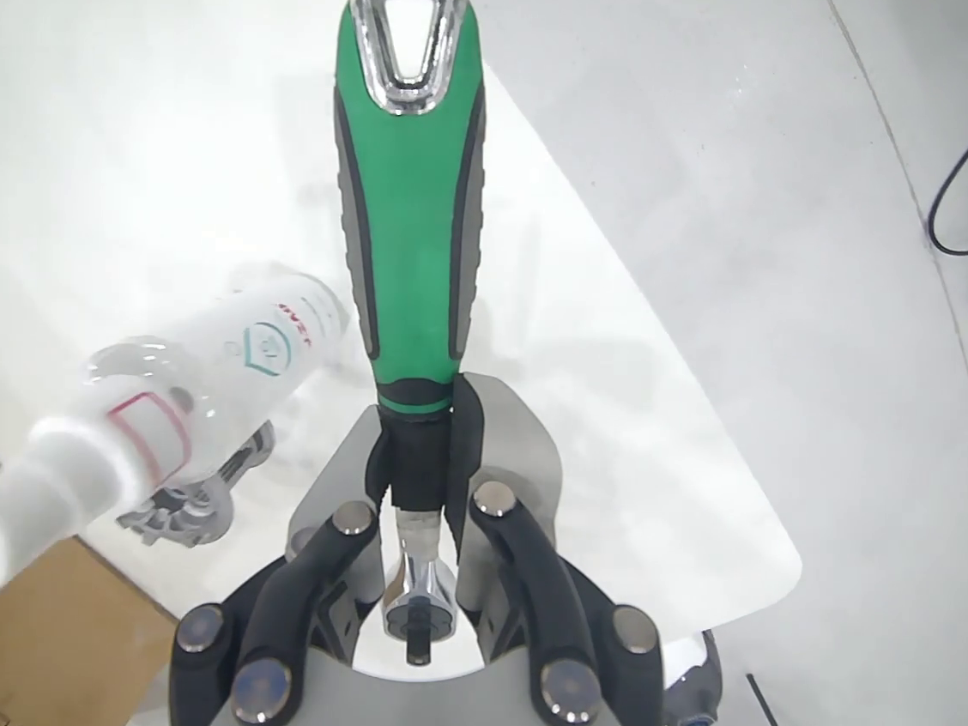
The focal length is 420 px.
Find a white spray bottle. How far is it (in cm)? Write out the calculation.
Position in the image: (183, 418)
Endpoints: (97, 354), (166, 485)
Size in pixels = √((166 − 97)² + (485 − 354)²) = 148 px
Physical size ≈ 3.4 cm
Depth = focal length × physical size / size in pixels = 420 × 3.4 / 148 = 9.6 cm
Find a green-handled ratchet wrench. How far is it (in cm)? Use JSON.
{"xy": [410, 191], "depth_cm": 7.4}
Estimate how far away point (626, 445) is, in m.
0.19
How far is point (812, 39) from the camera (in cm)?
57.5
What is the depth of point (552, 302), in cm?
16.6
